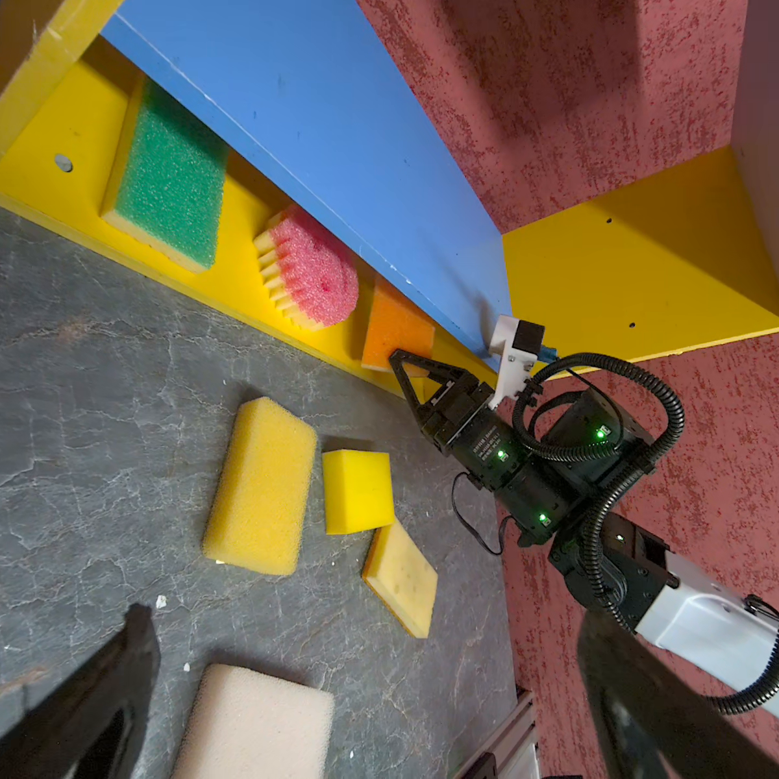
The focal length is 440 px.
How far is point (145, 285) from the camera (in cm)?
30.2
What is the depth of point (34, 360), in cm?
23.9
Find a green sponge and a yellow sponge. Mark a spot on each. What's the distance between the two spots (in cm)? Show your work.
Green sponge: pixel (163, 193), depth ≈ 29.1 cm
Yellow sponge: pixel (263, 491), depth ≈ 32.0 cm
Offset across the image ≈ 20.0 cm
Depth offset = 32.0 − 29.1 = 2.9 cm
Distance = √(offset across the image² + depth offset²) = √(20.0² + 2.9²) = 20.2 cm
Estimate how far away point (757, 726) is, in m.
0.60
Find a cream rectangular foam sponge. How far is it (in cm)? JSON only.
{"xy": [258, 723], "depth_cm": 28.2}
